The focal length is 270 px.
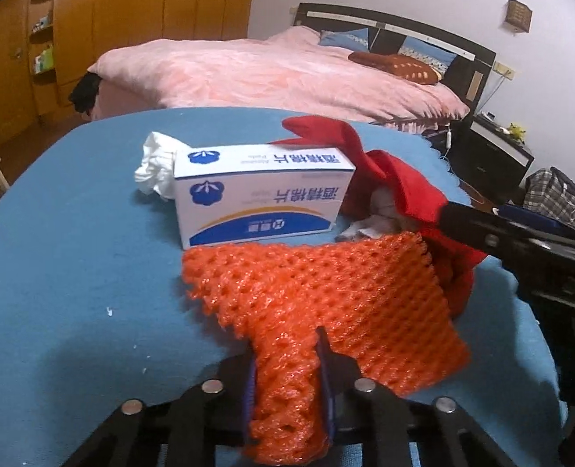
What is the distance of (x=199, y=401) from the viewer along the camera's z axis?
6.4cm

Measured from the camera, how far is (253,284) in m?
0.115

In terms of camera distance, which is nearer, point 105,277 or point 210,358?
point 210,358

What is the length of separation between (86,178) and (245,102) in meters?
0.341

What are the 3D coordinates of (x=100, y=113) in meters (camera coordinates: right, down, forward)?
(-0.945, -0.651, 1.038)

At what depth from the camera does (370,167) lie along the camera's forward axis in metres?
0.166

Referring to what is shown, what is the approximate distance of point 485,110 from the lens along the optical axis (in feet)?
4.791

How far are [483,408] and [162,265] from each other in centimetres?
21.4

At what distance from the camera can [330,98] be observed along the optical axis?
608mm

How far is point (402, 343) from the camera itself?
112mm

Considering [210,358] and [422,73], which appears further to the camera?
[422,73]

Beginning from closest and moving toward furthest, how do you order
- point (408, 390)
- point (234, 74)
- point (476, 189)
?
point (408, 390)
point (234, 74)
point (476, 189)

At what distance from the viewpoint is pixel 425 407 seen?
6.1cm

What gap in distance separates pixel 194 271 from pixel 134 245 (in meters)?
0.072

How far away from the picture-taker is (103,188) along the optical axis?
0.200 metres

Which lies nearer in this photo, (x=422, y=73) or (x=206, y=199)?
(x=206, y=199)

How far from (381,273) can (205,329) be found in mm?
95

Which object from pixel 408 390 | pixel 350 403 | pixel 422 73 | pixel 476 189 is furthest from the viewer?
pixel 476 189

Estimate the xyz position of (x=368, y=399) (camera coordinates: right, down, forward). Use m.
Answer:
(0.024, 0.048, 0.065)

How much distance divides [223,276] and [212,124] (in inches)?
10.39

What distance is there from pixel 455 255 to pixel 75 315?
0.766 feet

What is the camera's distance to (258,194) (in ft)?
0.486

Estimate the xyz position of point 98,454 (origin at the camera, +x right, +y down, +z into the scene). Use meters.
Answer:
(-0.048, 0.053, 0.037)
